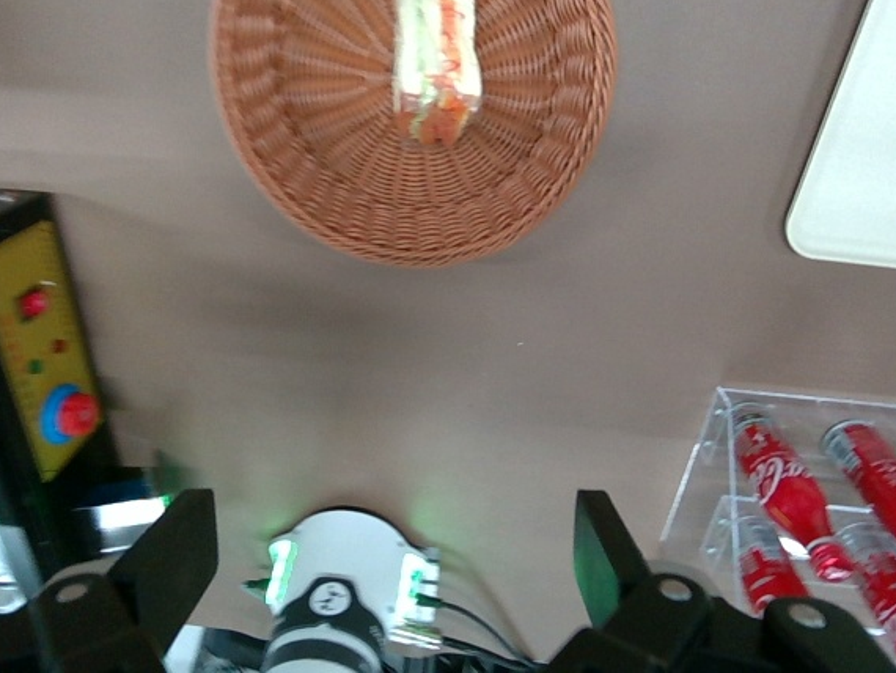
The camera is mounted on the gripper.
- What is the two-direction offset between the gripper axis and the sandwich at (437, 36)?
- It's 0.8 cm to the right and 18.1 cm up in the gripper's frame.
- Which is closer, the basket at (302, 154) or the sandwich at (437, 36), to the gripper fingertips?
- The sandwich is closer.
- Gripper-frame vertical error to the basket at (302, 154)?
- In the gripper frame, the vertical correction needed to align with the basket at (302, 154) is 11.7 cm up.
